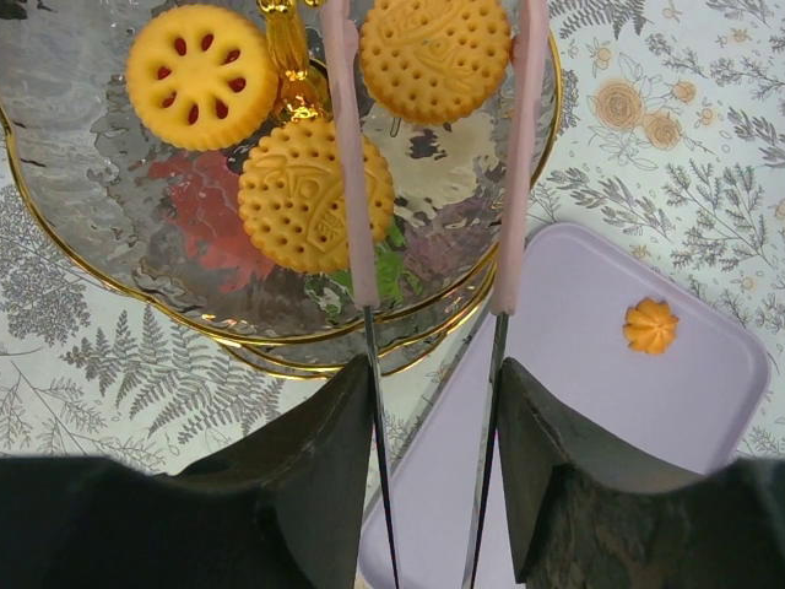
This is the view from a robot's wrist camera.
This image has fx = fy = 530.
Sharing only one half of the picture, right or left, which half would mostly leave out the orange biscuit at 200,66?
right
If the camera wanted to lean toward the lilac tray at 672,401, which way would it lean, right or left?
right
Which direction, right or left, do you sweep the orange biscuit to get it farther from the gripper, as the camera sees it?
left
